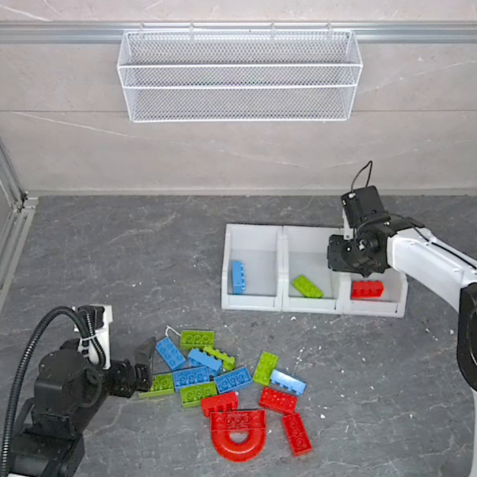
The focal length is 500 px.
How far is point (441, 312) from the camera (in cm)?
102.8
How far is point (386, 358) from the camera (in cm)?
95.7
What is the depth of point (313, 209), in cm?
121.0
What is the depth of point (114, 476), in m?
0.822
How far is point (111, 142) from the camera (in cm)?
115.8
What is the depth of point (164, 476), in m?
0.821
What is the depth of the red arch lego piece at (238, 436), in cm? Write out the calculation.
Endpoints: (211, 436), (265, 436)
Physical size ~ 9.1 cm
Size in the image = 265 - 211 = 54 px
Distance from the camera = focal length * physical size / size in the image = 500 * 9.1 / 54 = 84.3 cm
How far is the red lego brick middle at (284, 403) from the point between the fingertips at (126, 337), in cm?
30.1
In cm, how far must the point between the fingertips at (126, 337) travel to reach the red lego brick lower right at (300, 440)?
34.0
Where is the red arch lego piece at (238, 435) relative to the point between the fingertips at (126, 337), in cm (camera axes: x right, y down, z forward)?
18.6, 17.9, 3.9
